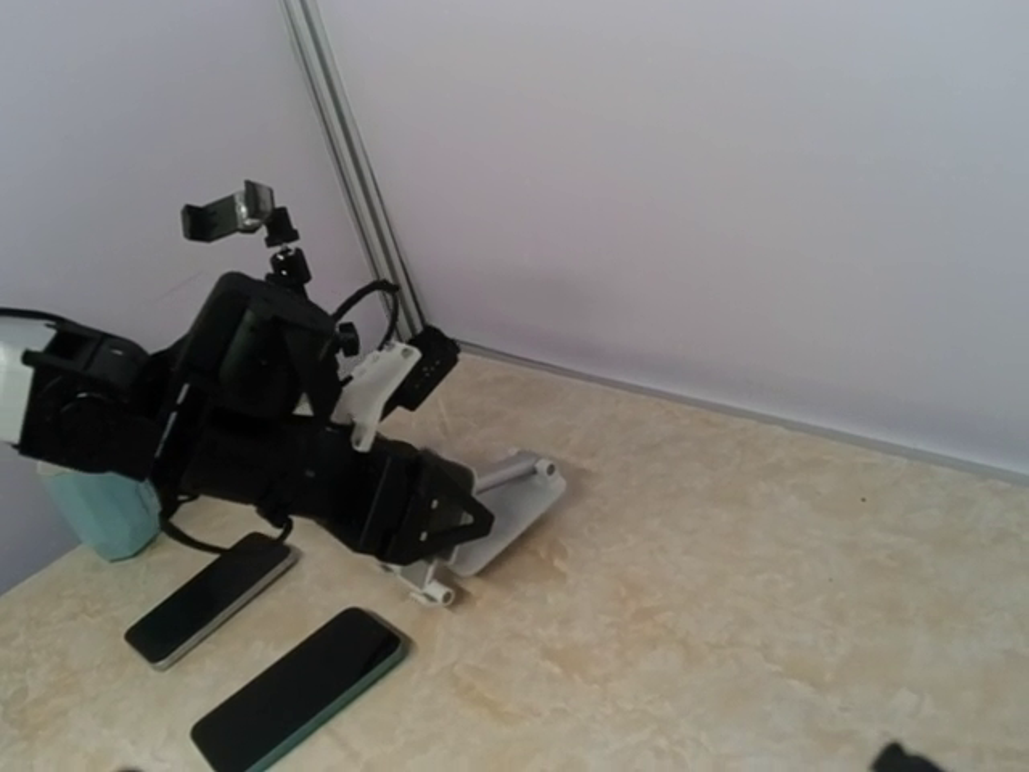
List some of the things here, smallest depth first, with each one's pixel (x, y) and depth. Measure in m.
smartphone: [344, 657]; 0.525 m
smartphone: [185, 618]; 0.607 m

